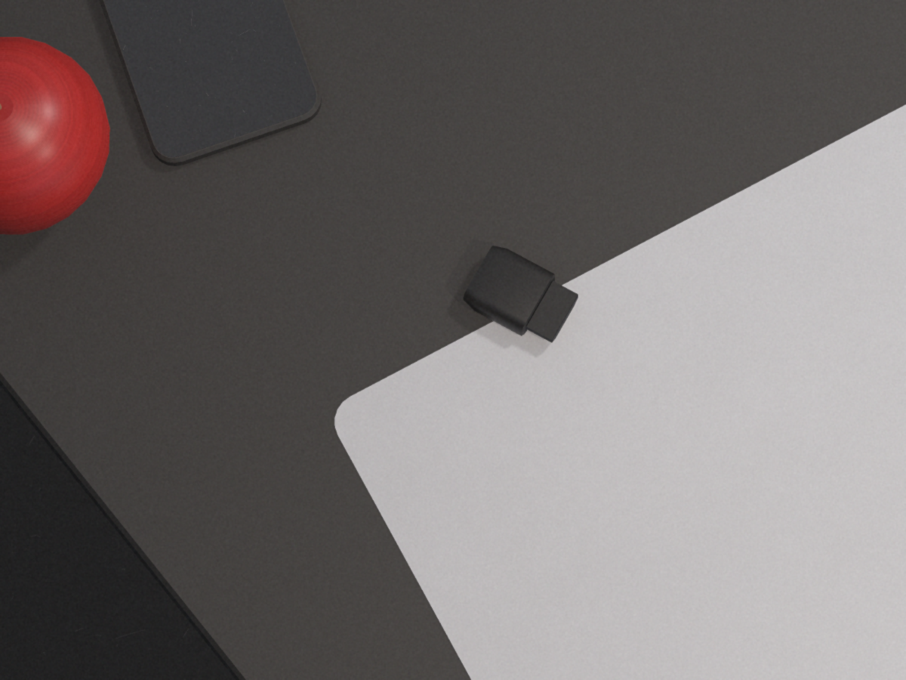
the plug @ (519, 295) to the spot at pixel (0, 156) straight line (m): 0.23
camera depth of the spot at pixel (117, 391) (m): 1.65
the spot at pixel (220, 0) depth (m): 1.68
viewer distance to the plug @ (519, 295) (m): 1.64
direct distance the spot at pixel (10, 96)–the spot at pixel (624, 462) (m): 0.30
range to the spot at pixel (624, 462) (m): 1.63
